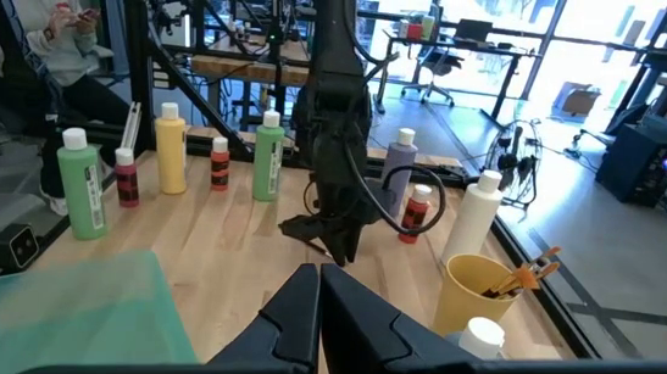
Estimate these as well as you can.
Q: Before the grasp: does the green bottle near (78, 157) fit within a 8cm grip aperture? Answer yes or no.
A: yes
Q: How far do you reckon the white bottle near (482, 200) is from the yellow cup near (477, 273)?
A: The white bottle near (482, 200) and the yellow cup near (477, 273) are 13.0cm apart.
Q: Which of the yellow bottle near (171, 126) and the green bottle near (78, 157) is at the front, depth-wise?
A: Checking the yellow bottle near (171, 126) against the green bottle near (78, 157), the one with less depth is the green bottle.
